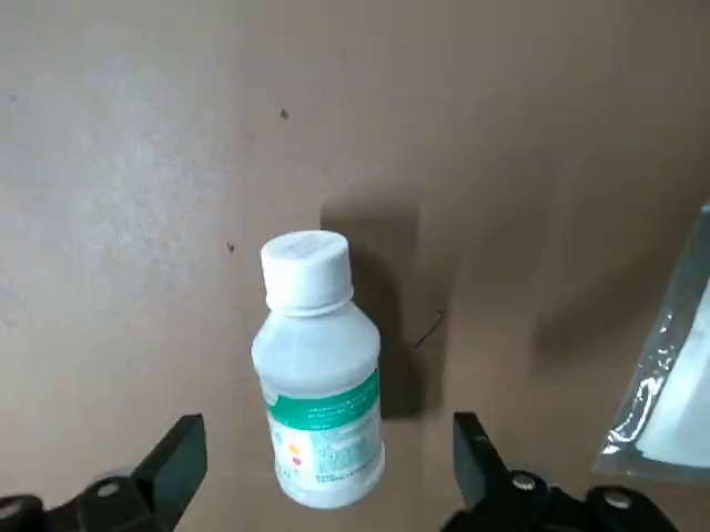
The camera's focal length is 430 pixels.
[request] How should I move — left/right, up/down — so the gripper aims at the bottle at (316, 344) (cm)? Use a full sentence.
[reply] You point straight at the bottle at (316, 344) after moving 0 cm left and 3 cm up.
